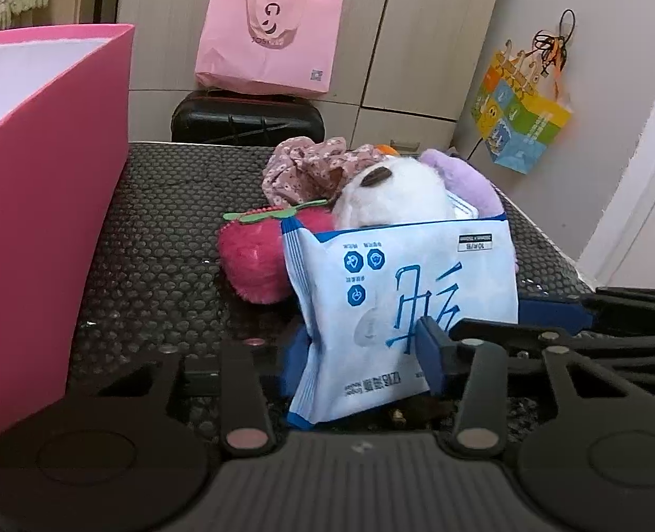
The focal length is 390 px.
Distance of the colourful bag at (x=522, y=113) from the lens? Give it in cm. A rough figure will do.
Approx. 72 cm
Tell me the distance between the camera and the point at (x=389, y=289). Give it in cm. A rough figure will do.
Approx. 15 cm
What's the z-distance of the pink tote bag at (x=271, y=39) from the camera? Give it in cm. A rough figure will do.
Approx. 77 cm
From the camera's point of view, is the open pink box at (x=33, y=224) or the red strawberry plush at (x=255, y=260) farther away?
The red strawberry plush
